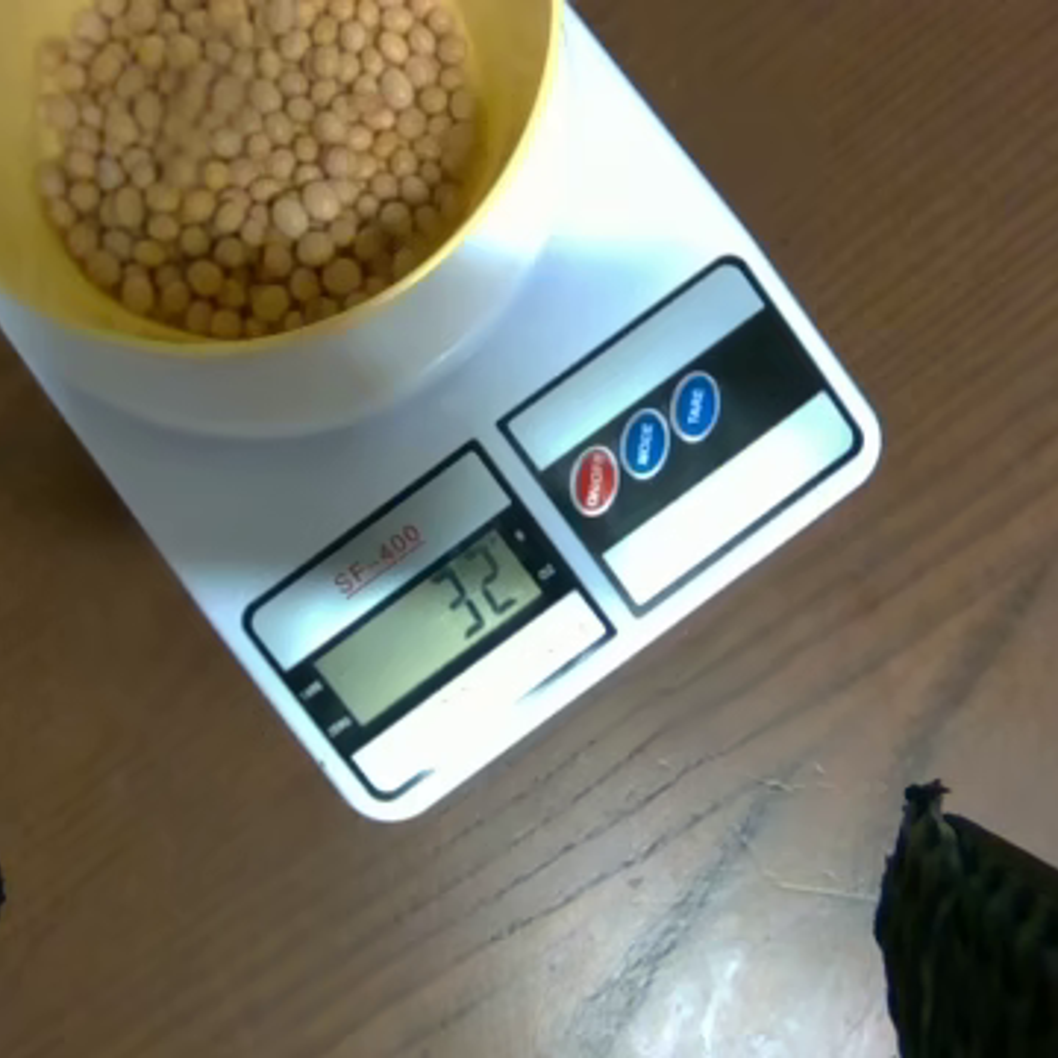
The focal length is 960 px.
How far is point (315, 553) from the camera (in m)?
0.22
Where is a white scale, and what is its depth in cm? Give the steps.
Location: (436, 559)
Endpoints: (177, 569), (711, 189)
Span in the image = sqrt((711 - 177)^2 + (569 - 189)^2) = 655 px
Physical span ≈ 15.1 cm
Depth = focal length * physical span / span in the image = 960 * 15.1 / 655 = 22.1 cm
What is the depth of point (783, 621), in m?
0.24
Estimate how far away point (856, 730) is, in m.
0.23
